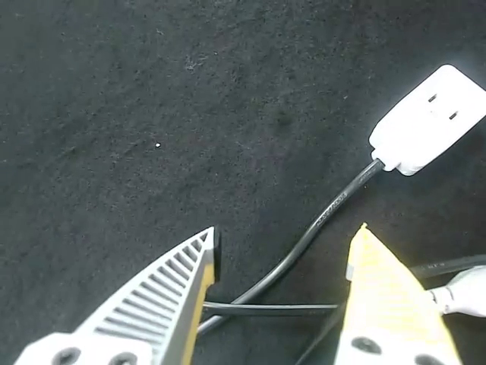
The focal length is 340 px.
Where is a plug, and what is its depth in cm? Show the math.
Pixel: (446, 106)
Edges: (382, 161), (473, 81)
Apparent size = √((473 − 382)² + (161 − 81)²) = 121 px
Physical size ≈ 5.5 cm
Depth = focal length × physical size ÷ apparent size = 340 × 5.5 ÷ 121 = 15.5 cm
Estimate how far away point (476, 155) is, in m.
0.168
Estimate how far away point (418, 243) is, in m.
0.159
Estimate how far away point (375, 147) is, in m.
0.167
